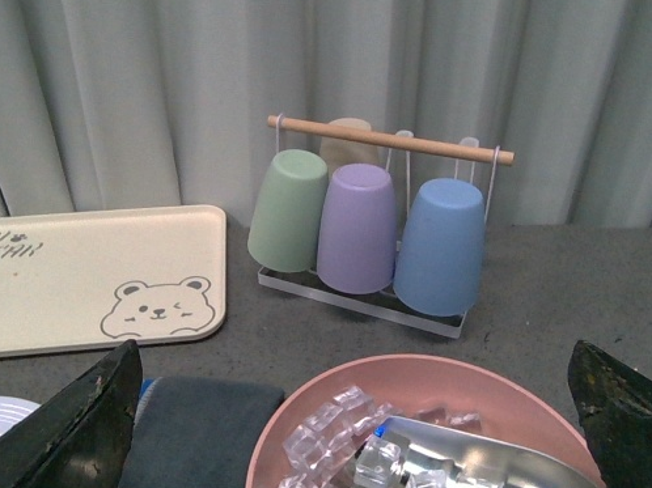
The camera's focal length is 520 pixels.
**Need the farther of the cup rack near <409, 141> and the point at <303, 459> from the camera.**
It would be the cup rack near <409, 141>.

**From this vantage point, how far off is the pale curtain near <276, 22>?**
About 57.7 centimetres from the camera.

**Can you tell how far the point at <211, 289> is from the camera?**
It's 57.8 centimetres away.

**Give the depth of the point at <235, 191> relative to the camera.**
About 69.8 centimetres.

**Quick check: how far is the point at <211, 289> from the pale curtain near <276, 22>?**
Roughly 30.8 centimetres in a straight line.

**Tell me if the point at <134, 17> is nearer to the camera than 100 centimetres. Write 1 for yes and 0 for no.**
1

